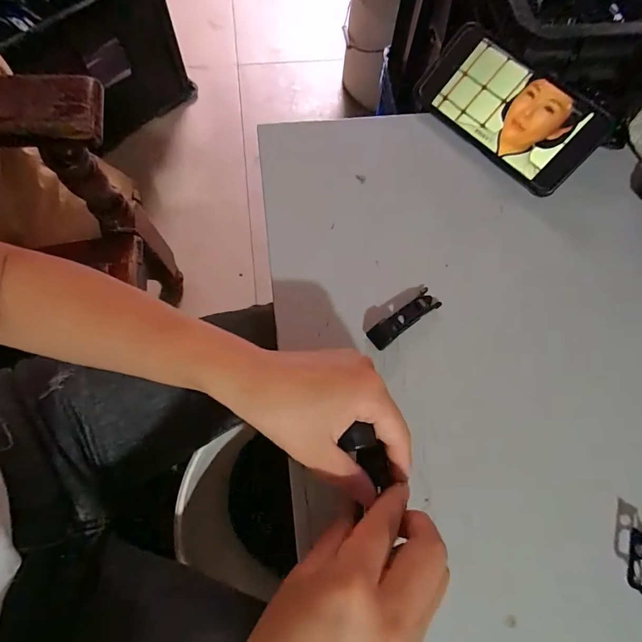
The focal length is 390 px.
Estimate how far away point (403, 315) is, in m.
0.31
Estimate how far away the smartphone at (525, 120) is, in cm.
36.3
